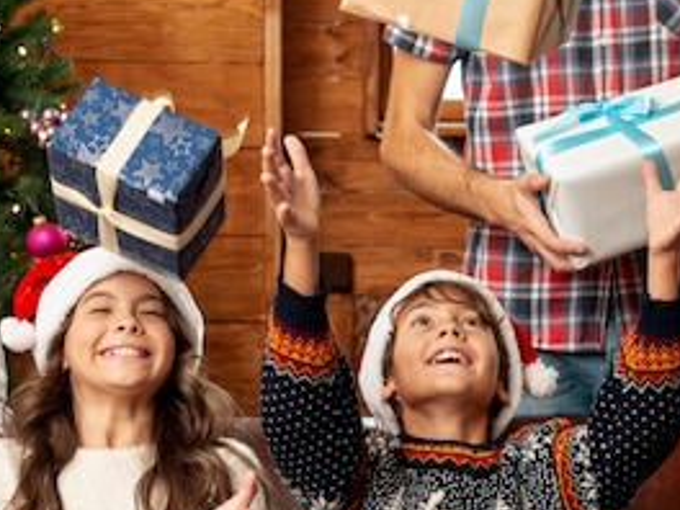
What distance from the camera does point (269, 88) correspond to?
4.12m

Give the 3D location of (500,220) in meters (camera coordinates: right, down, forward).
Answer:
(0.19, -0.04, 2.56)

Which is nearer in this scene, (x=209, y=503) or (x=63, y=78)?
(x=209, y=503)

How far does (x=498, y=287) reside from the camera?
2.69 meters

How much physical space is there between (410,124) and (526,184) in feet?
1.15

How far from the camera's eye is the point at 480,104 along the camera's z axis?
8.98ft

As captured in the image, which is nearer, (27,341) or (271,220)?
(27,341)

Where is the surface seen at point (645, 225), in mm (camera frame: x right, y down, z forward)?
(337, -33, 2391)

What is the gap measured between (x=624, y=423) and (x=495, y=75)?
66cm

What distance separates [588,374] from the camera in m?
2.65

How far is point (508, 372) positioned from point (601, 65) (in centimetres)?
50

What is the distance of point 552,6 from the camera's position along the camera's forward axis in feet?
7.39

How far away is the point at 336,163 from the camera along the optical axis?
13.9ft

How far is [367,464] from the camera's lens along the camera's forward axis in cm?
231

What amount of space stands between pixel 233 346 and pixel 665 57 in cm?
166

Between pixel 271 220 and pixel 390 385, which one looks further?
pixel 271 220

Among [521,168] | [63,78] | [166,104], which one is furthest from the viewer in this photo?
[63,78]

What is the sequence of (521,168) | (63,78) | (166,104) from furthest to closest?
(63,78) → (521,168) → (166,104)

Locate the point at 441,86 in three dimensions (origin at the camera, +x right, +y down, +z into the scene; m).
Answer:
(0.13, -0.22, 2.77)

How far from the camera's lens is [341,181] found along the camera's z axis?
4238 millimetres

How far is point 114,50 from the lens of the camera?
4109 millimetres

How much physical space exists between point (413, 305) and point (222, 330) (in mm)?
1839

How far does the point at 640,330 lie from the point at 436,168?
55 centimetres
